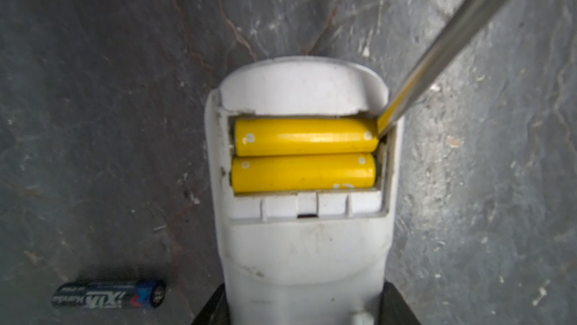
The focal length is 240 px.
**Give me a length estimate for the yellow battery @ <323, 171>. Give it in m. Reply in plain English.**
Around 0.04 m long.

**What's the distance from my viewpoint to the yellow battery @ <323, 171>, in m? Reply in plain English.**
Around 0.07 m.

